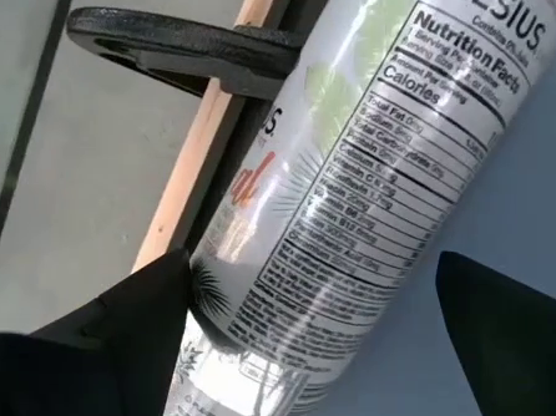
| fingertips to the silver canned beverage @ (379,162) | right by 0.9cm, up by 3.4cm, back by 1.7cm |
